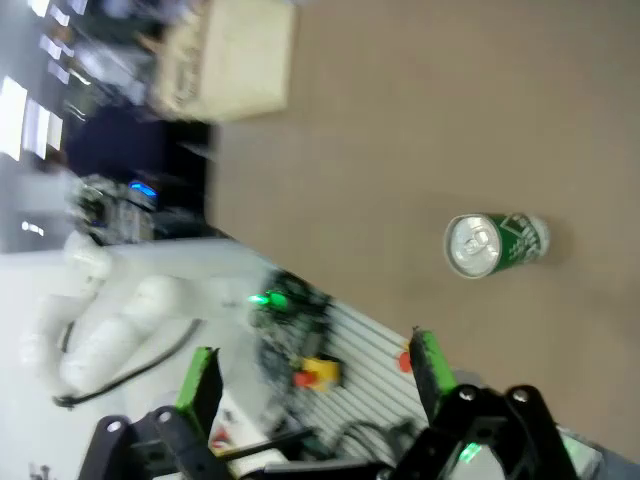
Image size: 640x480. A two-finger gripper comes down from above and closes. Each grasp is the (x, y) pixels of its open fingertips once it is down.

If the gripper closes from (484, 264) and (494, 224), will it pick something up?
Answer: No

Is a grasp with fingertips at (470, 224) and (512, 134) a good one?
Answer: No

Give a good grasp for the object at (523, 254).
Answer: [[482, 203], [492, 286]]

